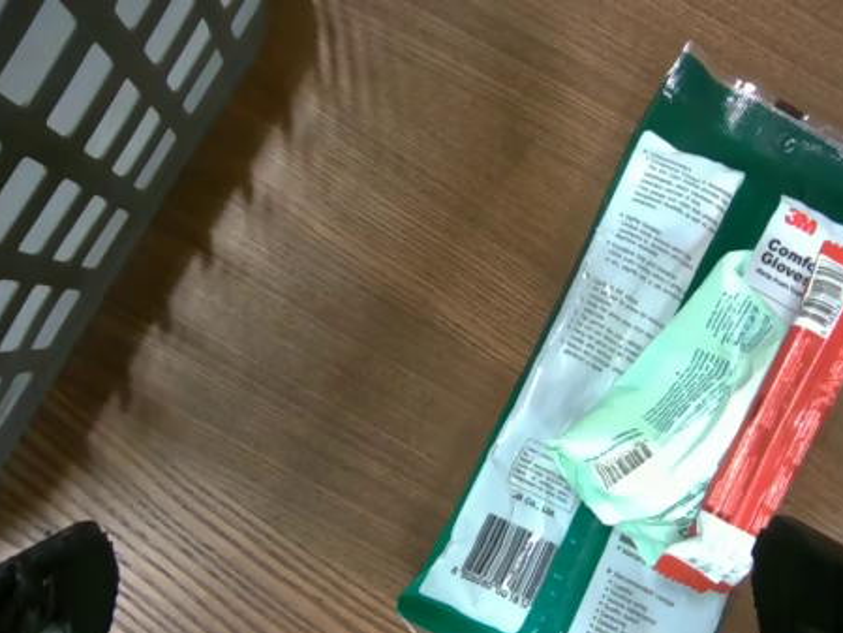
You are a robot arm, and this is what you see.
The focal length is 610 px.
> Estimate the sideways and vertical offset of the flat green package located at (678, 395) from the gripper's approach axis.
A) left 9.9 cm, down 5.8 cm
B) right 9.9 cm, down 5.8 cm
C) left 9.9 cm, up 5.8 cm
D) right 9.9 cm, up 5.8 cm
B
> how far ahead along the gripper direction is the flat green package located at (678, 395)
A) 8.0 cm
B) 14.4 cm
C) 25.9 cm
B
